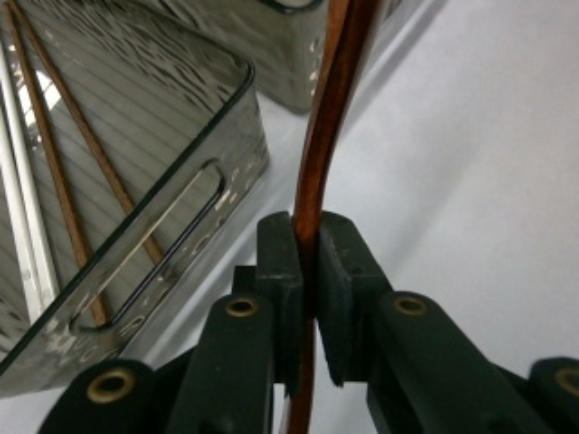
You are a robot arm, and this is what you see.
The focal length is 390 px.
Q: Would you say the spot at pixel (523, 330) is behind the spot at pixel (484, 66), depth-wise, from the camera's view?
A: no
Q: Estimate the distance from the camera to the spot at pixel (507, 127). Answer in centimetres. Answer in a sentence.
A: The spot at pixel (507, 127) has a depth from the camera of 21.2 cm.
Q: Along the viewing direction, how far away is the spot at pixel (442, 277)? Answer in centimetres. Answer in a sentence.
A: The spot at pixel (442, 277) sits 19.1 cm from the camera.
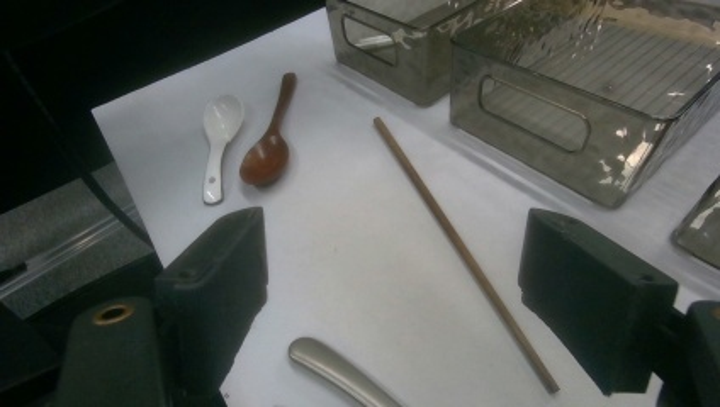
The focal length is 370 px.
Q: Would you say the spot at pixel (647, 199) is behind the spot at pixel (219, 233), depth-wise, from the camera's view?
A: yes
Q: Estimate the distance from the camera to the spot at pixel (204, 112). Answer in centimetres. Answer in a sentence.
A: The spot at pixel (204, 112) has a depth from the camera of 36.7 cm.
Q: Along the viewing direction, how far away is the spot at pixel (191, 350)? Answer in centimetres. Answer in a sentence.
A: The spot at pixel (191, 350) sits 6.5 cm from the camera.
